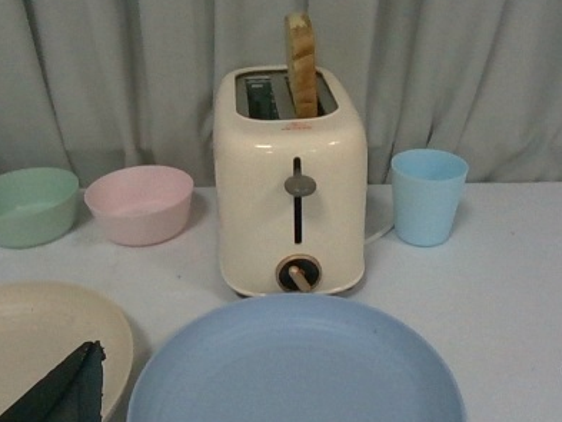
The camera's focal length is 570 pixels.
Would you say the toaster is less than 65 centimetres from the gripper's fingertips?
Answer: Yes.
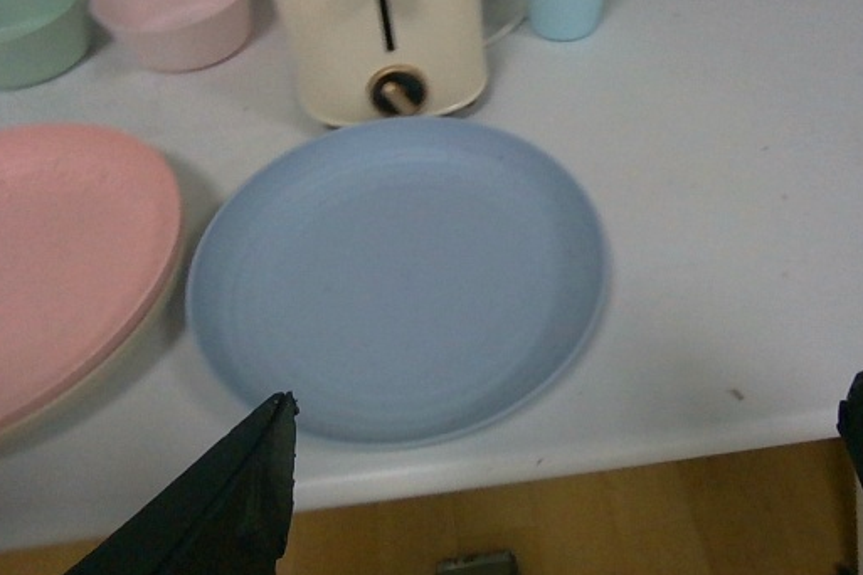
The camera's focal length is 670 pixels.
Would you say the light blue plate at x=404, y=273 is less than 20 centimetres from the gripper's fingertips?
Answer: No.
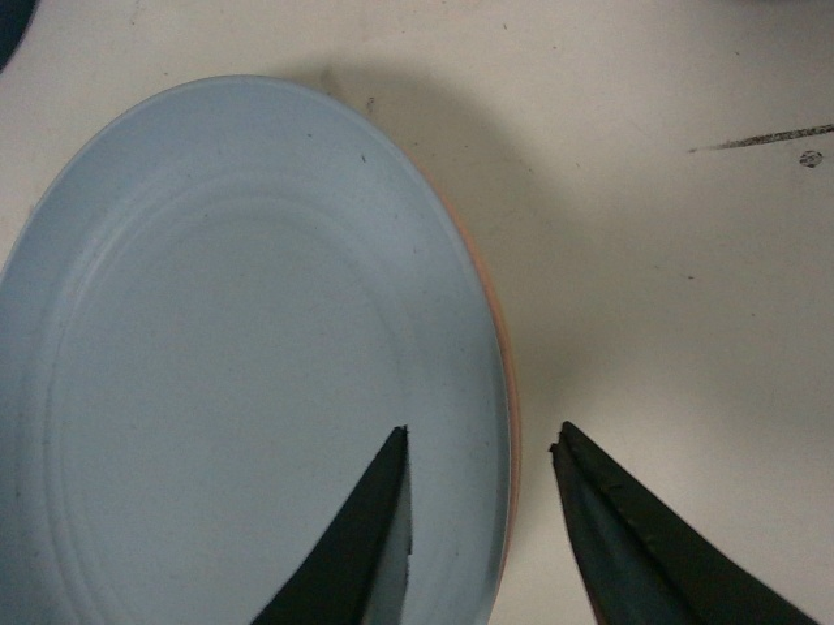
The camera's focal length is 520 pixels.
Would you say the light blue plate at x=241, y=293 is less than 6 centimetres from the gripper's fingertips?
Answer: No.
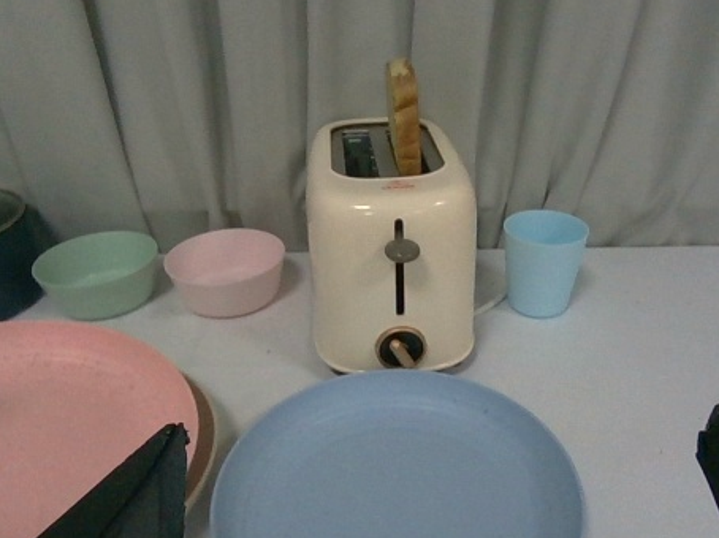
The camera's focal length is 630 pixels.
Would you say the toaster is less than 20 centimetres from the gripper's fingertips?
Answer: No.
